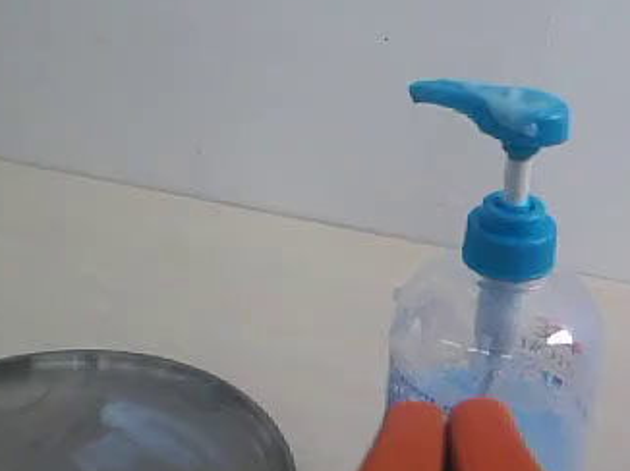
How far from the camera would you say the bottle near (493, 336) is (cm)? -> Roughly 35.3 centimeters.
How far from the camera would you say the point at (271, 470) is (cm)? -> Roughly 52.5 centimeters.
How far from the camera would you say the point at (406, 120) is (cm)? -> Roughly 71.0 centimeters.
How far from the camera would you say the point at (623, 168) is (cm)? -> Roughly 66.3 centimeters.
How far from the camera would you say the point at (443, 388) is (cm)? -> Roughly 34.9 centimeters.
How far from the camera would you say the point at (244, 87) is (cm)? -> Roughly 75.1 centimeters.
